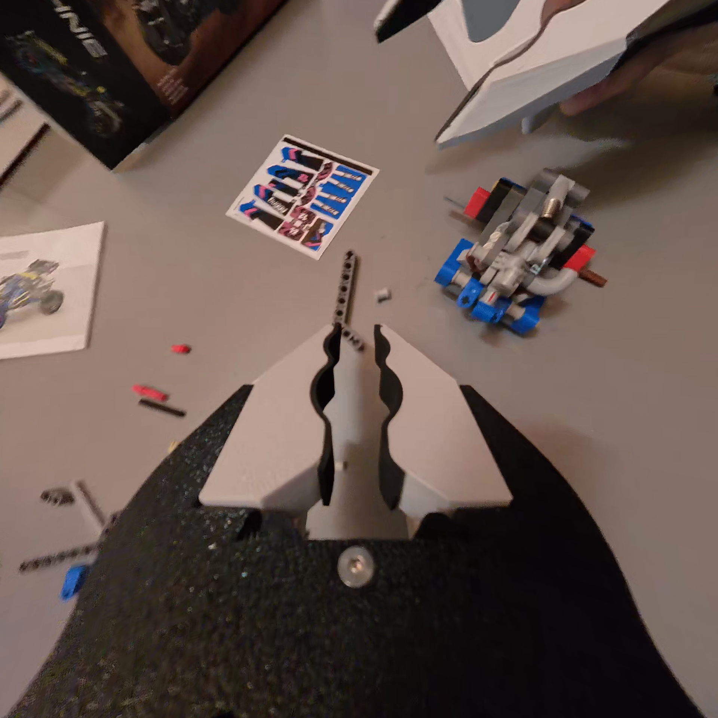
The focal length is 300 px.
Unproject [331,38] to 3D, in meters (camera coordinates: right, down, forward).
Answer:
(-0.023, -0.266, 0.250)

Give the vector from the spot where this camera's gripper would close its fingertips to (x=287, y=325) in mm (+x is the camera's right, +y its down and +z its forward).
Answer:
(-46, -7, 41)

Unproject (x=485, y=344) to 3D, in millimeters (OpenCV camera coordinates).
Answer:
(72, -8, 172)

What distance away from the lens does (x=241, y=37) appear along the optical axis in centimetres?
25.5

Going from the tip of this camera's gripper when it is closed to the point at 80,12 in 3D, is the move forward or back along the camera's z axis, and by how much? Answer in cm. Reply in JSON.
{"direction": "forward", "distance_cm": 3.1}

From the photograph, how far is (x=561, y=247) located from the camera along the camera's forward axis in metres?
0.12

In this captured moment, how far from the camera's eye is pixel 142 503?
0.06 m

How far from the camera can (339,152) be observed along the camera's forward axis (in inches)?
8.70

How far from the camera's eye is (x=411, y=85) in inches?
8.89

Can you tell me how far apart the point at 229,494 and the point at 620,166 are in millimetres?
269

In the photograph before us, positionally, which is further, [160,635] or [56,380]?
[56,380]

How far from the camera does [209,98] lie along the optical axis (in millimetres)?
255

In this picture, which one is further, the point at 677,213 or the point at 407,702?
the point at 677,213

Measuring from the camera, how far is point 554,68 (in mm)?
108

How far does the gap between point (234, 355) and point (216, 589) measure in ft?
0.53

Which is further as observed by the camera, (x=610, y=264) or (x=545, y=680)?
(x=610, y=264)

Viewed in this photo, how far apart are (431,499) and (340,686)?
0.113ft

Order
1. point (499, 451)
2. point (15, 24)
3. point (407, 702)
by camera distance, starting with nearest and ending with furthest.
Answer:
point (407, 702), point (499, 451), point (15, 24)

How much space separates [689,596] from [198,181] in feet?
1.24

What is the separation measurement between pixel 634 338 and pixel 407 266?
129 mm

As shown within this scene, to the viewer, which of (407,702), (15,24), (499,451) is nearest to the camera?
(407,702)

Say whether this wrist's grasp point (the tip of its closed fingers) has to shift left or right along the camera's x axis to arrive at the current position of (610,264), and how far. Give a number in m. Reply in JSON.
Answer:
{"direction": "right", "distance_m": 0.144}

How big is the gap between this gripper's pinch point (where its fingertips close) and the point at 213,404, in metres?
0.11

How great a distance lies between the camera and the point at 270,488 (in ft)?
0.22

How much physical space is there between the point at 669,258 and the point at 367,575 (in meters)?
0.23

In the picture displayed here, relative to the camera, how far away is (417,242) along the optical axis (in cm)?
19.4

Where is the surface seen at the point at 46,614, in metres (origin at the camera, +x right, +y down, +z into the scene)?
(-0.177, 0.145, 0.170)
